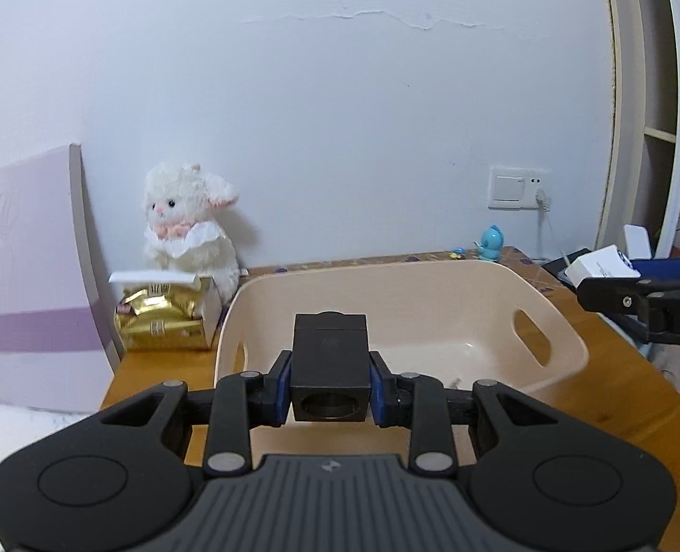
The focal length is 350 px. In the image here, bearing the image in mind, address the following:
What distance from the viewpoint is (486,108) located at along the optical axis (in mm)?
586

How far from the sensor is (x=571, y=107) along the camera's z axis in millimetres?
604

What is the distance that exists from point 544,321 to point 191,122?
0.580m

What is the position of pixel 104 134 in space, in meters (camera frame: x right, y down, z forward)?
(-0.413, -0.250, 0.487)

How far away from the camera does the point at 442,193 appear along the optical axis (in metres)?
0.651

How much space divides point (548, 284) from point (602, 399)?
0.952ft

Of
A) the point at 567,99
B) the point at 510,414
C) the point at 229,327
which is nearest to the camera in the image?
the point at 510,414

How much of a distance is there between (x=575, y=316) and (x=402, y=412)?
519 mm

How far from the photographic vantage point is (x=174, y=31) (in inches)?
17.18

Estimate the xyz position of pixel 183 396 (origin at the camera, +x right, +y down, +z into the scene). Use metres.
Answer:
(-0.044, 0.034, 0.088)

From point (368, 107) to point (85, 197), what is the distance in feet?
1.798

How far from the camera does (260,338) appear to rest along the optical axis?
37.5cm

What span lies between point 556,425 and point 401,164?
0.600 meters

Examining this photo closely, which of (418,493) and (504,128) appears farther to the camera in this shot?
(504,128)

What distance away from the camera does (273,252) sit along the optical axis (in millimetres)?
649

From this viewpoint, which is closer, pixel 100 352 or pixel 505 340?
pixel 505 340

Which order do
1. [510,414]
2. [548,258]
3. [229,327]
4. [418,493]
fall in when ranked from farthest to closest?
[548,258], [229,327], [510,414], [418,493]

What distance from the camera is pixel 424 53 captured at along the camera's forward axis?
0.525 metres

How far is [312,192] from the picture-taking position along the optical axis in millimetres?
610

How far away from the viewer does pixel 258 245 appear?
0.637 metres

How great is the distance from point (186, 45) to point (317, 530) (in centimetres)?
63.7

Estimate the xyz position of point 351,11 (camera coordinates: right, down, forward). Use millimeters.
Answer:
(23, -445, 473)

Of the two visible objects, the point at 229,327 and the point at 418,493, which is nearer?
the point at 418,493
